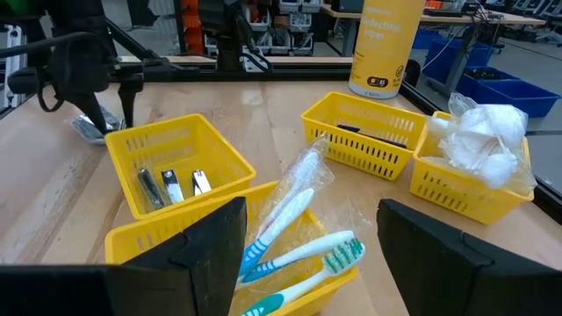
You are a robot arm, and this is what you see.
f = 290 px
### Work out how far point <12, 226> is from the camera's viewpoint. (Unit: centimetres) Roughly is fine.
28

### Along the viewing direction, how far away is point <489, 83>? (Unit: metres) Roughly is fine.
2.52

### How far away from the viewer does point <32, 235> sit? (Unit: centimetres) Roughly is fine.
27

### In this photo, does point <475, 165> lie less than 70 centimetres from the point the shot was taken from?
yes

